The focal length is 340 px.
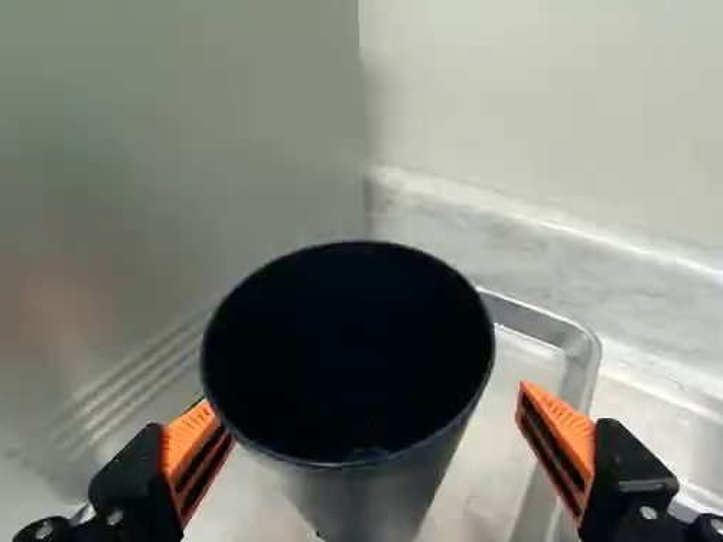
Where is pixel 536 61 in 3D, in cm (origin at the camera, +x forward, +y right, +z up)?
(26.7, 12.9, 15.3)

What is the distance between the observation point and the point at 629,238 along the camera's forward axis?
27.2cm

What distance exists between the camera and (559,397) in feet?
0.825

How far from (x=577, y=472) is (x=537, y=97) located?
0.887ft

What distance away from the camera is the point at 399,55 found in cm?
32.3

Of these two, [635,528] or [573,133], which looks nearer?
[635,528]

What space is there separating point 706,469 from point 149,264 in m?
0.382

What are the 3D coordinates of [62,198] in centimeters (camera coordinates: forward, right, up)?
(14.6, -11.9, 2.8)

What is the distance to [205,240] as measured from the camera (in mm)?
207

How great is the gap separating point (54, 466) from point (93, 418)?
0.089ft

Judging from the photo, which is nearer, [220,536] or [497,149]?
[220,536]

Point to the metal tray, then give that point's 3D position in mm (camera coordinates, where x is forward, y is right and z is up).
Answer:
(585, 365), at (259, 178, -75)

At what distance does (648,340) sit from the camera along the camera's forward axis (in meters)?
0.283

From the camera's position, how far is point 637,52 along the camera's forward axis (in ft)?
0.758

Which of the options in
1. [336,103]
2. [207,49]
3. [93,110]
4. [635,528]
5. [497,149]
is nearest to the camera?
[635,528]

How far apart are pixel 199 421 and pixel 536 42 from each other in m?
0.319

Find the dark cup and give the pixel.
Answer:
(374, 509)

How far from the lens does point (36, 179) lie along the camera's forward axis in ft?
0.451

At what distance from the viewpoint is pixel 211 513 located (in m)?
0.205
